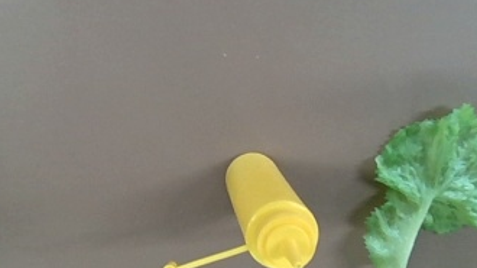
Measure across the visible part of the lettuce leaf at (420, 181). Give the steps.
Physical span ~ 10.5 cm
Opposite edges: (390, 141), (457, 230)
Apparent span = sqrt((457 - 390)**2 + (230 - 141)**2) = 111 px
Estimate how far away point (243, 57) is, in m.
0.491
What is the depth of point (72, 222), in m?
0.514
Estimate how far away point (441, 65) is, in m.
0.489
